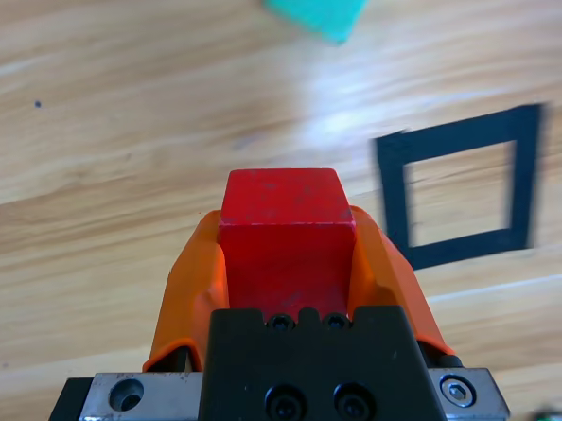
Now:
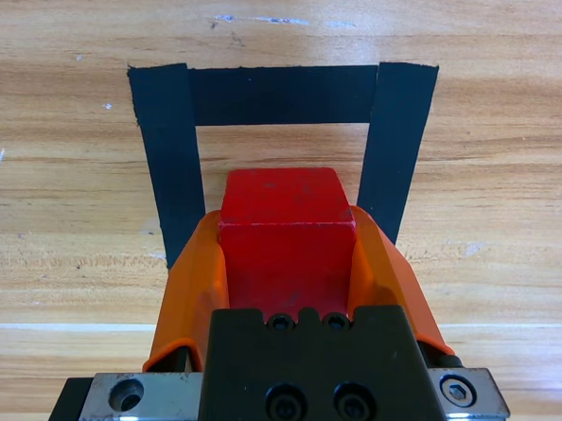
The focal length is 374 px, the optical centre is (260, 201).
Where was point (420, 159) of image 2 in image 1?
[546, 155]
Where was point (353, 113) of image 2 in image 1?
[502, 137]
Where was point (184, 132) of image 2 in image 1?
[403, 168]
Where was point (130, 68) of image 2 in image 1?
[375, 138]
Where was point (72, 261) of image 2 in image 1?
hidden
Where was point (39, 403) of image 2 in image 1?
hidden
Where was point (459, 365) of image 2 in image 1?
on the gripper
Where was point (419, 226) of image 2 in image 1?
[552, 199]
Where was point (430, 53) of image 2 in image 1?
[544, 95]
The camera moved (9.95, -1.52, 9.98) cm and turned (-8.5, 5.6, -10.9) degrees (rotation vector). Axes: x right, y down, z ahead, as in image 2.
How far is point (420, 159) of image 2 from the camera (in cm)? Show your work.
Match in image 1: (546, 155)
Lens distortion: small
Corrected for the turn = (546, 155) rotated by (8.5, -5.6, 10.9) degrees = (505, 152)
Shift in x = 505 - 420 = 85 px
Pixels from centre = 505 - 260 = 245 px
Depth = (focal length * move right - pixels from centre * move ahead) / shift = (374 * 9.95 - 245 * 9.98) / 85 = (3721.3 - 2445.1) / 85 = 1276.2 / 85 = 15.0 cm
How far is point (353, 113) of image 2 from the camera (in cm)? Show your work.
Match in image 1: (502, 137)
Lens distortion: small
Corrected for the turn = (502, 137) rotated by (8.5, -5.6, 10.9) degrees = (471, 127)
Shift in x = 471 - 353 = 118 px
Pixels from centre = 471 - 260 = 211 px
Depth = (focal length * move right - pixels from centre * move ahead) / shift = (374 * 9.95 - 211 * 9.98) / 118 = (3721.3 - 2105.78) / 118 = 1615.52 / 118 = 13.7 cm
